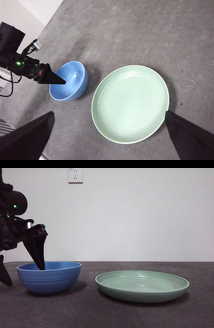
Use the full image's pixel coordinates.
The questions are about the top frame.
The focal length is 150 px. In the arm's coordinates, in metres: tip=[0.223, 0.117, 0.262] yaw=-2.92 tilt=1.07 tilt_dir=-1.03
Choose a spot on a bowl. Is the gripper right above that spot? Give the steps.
Bowl: pixel (72, 85)
Spot straight below the gripper: (170, 157)
Gap right in the picture ≈ -0.263 m
Gap up in the picture ≈ 0.233 m
Picture right, in the arm's axes = (cos(yaw), sin(yaw)) = (cos(-2.92), sin(-2.92)) = (-0.976, -0.220)
Picture up, in the arm's axes = (-sin(yaw), cos(yaw)) = (0.220, -0.976)
Move = gap right × picture right + gap up × picture up = -0.263 × (-0.976, -0.220) + 0.233 × (0.220, -0.976) = (0.308, -0.170) m
Target = tip + move = (0.223, 0.117) + (0.308, -0.170) = (0.531, -0.053) m
Distance to move = √(0.308² + (-0.170)²) = 0.352 m
Lined up (within 0.02 m)? 0.352 ≥ 0.02, so no
